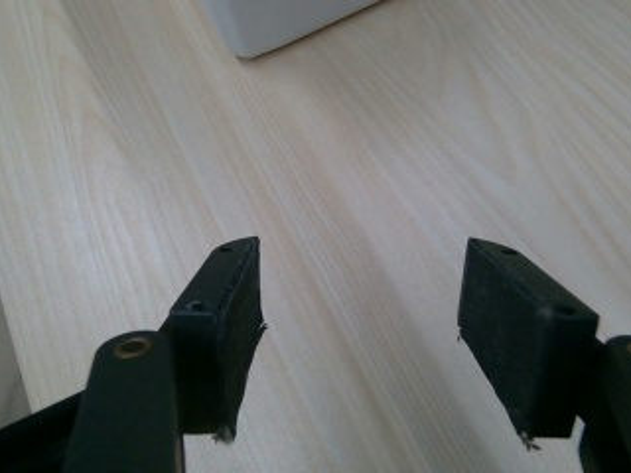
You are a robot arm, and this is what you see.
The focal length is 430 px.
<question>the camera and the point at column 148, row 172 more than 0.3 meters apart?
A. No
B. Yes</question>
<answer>A. No</answer>
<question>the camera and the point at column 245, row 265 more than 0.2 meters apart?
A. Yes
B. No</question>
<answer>B. No</answer>
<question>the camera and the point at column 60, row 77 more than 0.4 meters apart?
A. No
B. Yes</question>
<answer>A. No</answer>
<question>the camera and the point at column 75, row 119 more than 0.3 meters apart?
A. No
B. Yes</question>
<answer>A. No</answer>
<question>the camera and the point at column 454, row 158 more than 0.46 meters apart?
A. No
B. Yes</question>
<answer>A. No</answer>
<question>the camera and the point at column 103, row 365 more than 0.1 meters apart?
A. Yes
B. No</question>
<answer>B. No</answer>
